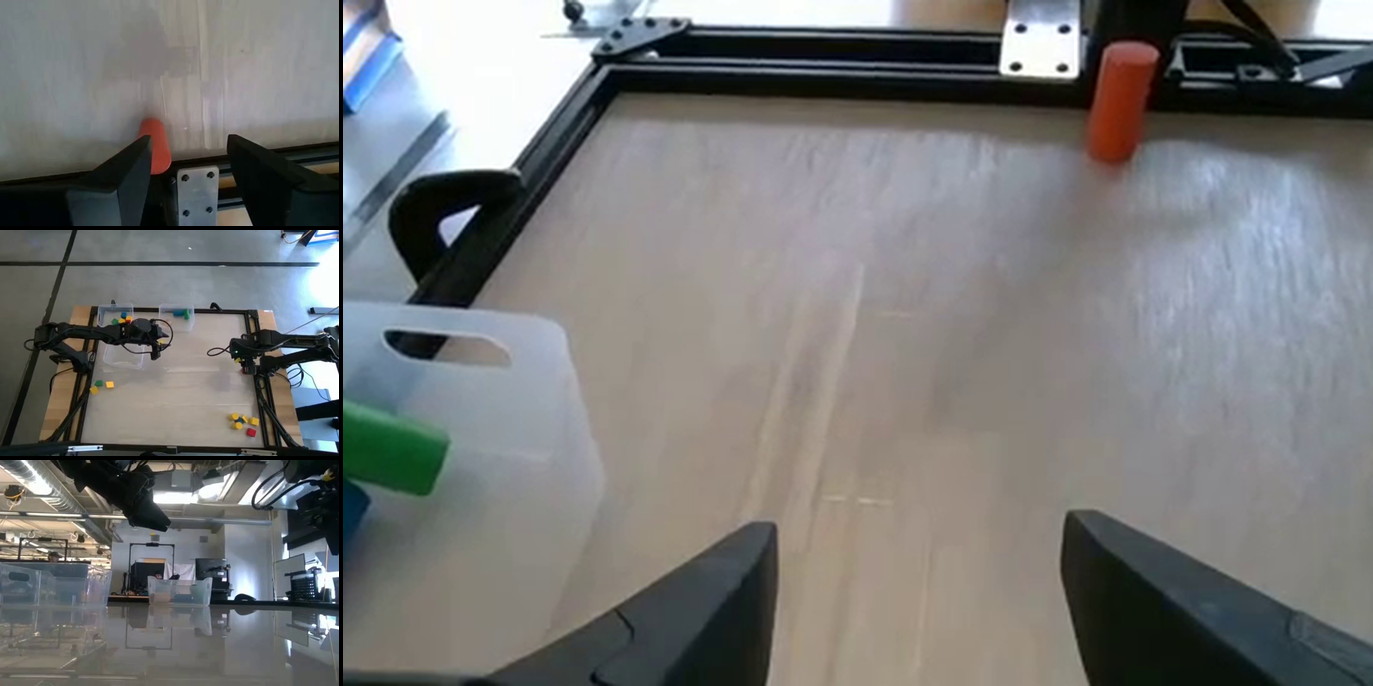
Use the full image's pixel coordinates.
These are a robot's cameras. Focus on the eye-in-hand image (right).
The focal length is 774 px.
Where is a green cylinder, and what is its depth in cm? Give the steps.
Pixel: (358, 446)
Edge pixels: (349, 477), (369, 408)
Apparent span = sqrt((369 - 349)**2 + (477 - 408)**2) = 72 px
Physical span ~ 2.9 cm
Depth = focal length * physical span / apparent span = 774 * 2.9 / 72 = 31.2 cm
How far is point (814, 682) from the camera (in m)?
0.283
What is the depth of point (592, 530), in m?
0.330
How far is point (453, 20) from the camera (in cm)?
270.7
